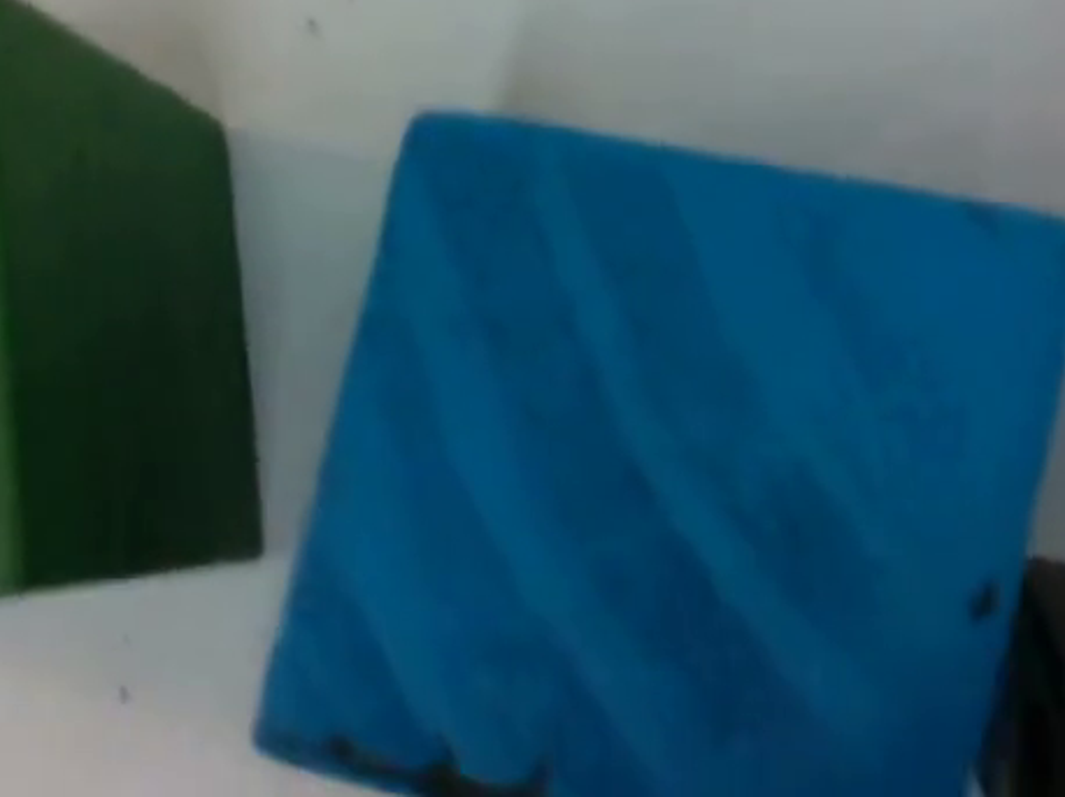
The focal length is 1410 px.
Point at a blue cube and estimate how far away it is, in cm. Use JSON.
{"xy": [666, 475], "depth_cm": 9.9}
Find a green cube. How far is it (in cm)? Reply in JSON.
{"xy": [15, 284], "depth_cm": 11.1}
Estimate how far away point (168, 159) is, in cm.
14.5
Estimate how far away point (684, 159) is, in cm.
10.3
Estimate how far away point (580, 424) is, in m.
0.100
